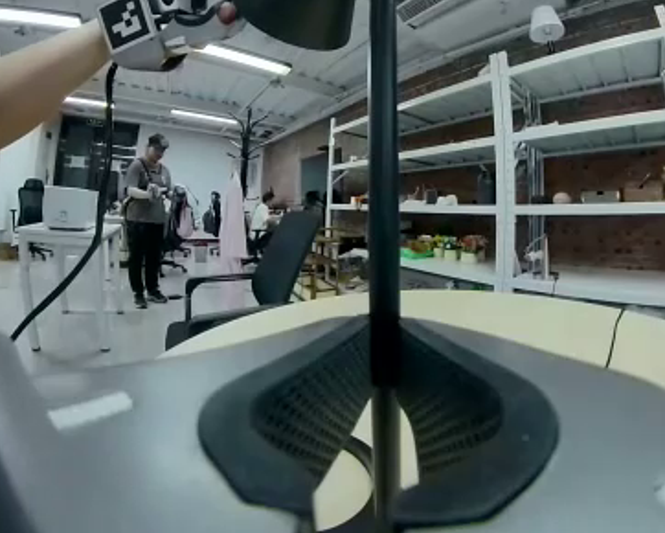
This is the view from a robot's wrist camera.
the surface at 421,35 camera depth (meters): 1.71
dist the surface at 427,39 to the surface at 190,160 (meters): 5.13
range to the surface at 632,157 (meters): 0.98
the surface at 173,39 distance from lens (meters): 0.20
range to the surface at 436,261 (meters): 1.91
